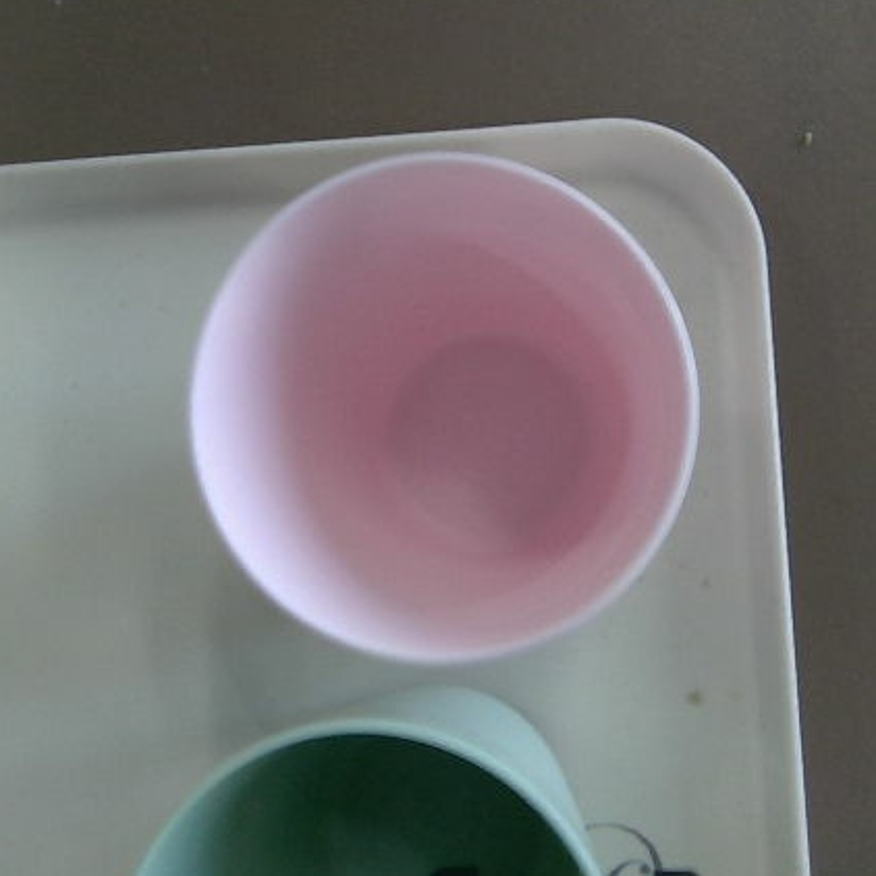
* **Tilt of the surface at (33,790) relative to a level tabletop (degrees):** 0 degrees
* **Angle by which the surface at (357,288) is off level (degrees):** 83 degrees
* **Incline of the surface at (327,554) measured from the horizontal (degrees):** 85 degrees
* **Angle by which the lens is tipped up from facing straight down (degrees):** 9 degrees
